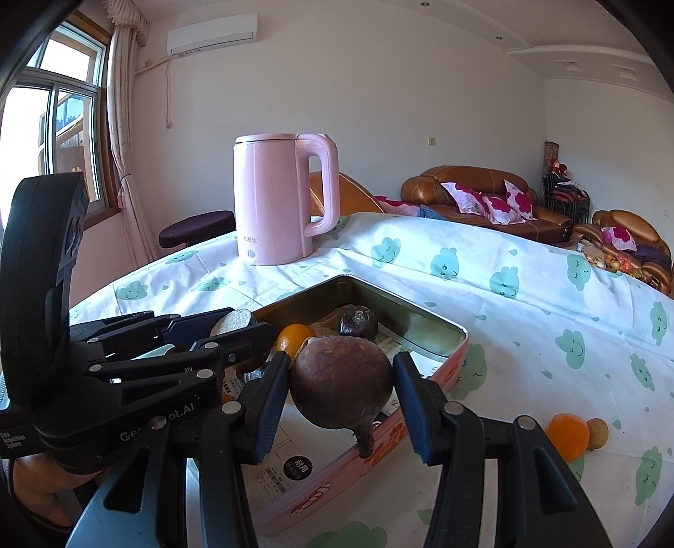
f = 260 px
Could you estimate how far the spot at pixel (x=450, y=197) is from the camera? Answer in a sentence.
The z-distance from the camera to the spot at pixel (x=450, y=197) is 206.1 cm.
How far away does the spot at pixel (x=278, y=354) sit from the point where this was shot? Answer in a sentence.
The spot at pixel (x=278, y=354) has a depth from the camera of 11.2 cm.
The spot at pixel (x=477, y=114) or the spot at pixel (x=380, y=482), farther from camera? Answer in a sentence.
Between the spot at pixel (x=477, y=114) and the spot at pixel (x=380, y=482), the one lying at greater depth is the spot at pixel (x=477, y=114).
